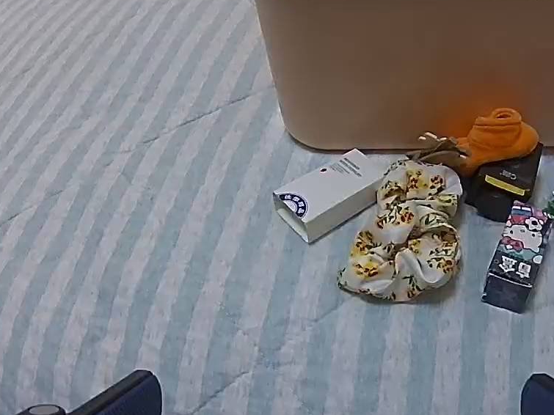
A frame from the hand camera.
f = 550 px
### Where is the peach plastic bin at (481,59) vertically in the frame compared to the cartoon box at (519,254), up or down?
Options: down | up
up

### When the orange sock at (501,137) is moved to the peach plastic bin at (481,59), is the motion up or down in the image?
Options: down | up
up

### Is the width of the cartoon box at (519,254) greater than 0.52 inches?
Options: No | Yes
Yes

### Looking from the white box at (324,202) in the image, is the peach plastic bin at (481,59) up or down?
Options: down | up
up

